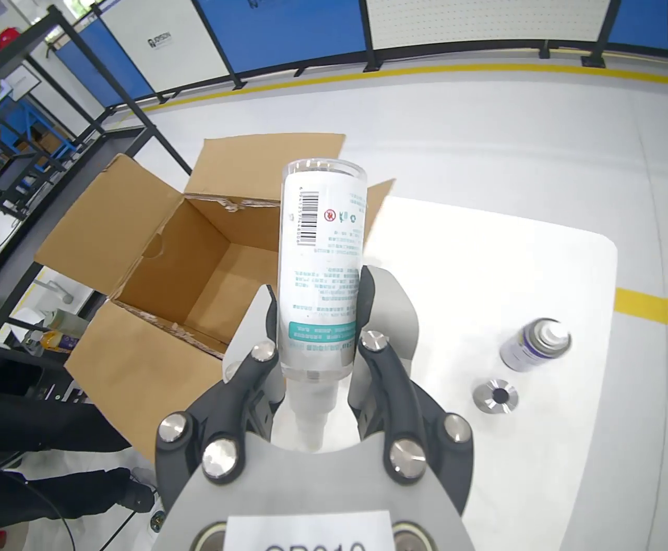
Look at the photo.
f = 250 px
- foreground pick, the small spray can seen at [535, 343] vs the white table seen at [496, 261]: the small spray can
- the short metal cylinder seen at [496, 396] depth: 291 mm
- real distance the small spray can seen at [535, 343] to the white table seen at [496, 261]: 183 mm
